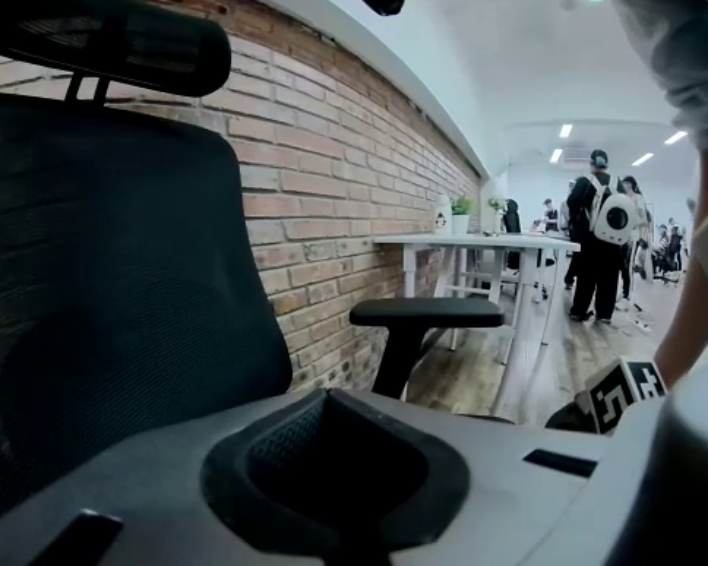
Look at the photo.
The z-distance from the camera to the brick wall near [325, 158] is 58.9 centimetres.
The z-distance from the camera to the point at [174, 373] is 19.3 centimetres.
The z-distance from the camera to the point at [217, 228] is 30.6 centimetres.
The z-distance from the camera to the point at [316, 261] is 61.0 centimetres.
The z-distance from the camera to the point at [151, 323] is 18.5 centimetres.
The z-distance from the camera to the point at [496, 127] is 264.3 centimetres.
